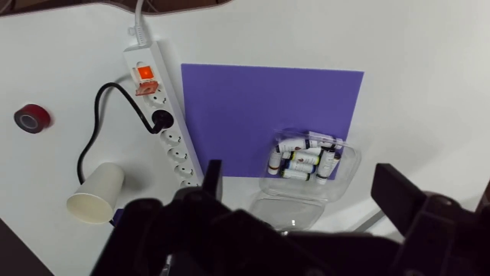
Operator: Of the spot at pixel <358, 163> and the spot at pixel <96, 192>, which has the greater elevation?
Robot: It's the spot at pixel <96, 192>.
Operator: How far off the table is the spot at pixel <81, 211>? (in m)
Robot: Its height is 0.102 metres.
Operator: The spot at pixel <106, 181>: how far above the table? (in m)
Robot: Its height is 0.056 metres.
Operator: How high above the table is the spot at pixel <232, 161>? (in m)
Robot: It's 0.000 metres up.
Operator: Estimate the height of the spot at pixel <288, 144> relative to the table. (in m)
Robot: Its height is 0.039 metres.
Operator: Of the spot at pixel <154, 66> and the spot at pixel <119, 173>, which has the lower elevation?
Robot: It's the spot at pixel <119, 173>.
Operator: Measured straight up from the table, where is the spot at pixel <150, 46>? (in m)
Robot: It's 0.037 metres up.
